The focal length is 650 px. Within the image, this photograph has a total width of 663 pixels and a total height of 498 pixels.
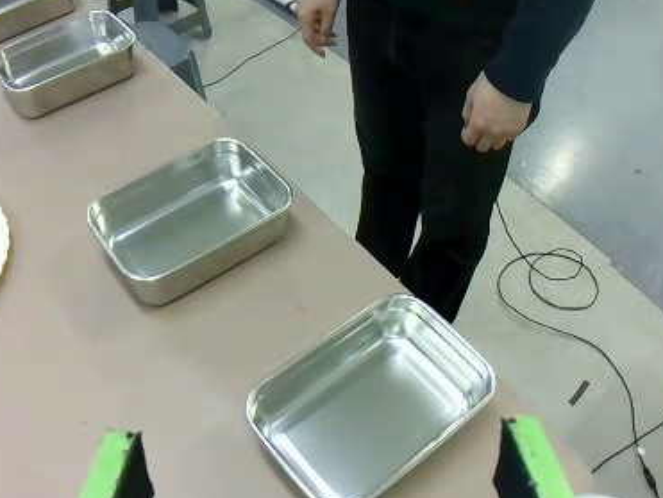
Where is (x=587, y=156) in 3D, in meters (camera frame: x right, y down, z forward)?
(0.897, -0.326, 2.132)

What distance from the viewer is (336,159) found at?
2065 mm

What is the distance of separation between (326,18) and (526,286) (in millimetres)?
997

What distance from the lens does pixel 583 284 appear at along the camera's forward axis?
1.757 m

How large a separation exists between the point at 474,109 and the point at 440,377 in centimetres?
45.0

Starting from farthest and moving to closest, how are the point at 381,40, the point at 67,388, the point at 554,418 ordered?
the point at 554,418 > the point at 381,40 > the point at 67,388

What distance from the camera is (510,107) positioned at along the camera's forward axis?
848 millimetres

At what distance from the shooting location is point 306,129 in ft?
7.096

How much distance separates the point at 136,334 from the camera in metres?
0.579

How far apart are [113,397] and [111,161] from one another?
309 millimetres

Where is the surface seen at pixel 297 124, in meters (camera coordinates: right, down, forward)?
(-0.113, -0.428, 2.179)

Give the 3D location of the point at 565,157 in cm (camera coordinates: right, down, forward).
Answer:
(80.6, -31.3, 211.2)

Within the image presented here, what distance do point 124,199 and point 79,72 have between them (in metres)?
0.241

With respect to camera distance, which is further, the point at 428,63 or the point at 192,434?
the point at 428,63

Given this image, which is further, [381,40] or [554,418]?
[554,418]

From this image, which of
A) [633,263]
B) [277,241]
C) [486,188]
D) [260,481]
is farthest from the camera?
[633,263]

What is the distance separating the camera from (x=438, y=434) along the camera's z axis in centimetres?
53.3

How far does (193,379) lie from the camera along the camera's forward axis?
1.813 feet

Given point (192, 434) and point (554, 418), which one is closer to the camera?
point (192, 434)

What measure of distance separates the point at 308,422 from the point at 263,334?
9.6cm

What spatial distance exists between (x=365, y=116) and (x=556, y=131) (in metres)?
1.255

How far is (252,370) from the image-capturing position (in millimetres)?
563

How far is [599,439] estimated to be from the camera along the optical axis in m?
1.450
